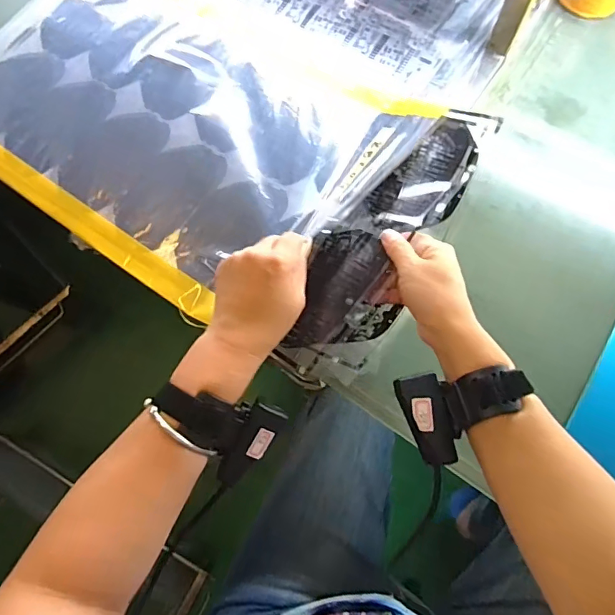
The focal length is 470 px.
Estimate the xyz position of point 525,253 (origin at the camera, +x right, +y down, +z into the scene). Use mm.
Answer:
(249, -64, 530)

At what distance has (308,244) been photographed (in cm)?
44.4

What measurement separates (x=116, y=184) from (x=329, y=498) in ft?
1.480

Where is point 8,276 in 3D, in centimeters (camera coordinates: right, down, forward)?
(-67.3, -7.7, 108.0)

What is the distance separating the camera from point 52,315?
1.071 meters

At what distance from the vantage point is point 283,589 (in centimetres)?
51.8

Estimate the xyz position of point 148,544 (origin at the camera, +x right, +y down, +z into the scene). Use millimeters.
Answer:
(-115, 170, 364)

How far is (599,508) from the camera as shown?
29.8cm

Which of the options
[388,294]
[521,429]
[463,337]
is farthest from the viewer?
[388,294]

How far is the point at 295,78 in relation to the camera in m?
0.577

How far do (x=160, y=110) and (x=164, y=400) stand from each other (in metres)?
0.388

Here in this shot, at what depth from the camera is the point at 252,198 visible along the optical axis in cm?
54.0

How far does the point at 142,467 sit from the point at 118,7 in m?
0.606

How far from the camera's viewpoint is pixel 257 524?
0.597 m

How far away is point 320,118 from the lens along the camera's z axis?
0.554 m

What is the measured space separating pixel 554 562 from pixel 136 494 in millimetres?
283

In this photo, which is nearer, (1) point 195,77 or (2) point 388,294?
(2) point 388,294

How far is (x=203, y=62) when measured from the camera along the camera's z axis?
1.943 feet

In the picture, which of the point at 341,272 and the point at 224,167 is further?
the point at 224,167

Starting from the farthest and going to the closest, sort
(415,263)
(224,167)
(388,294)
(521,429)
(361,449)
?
(361,449) → (224,167) → (388,294) → (415,263) → (521,429)

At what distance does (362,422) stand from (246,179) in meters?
0.341

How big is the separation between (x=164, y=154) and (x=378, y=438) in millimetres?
451

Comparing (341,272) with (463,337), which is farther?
(341,272)
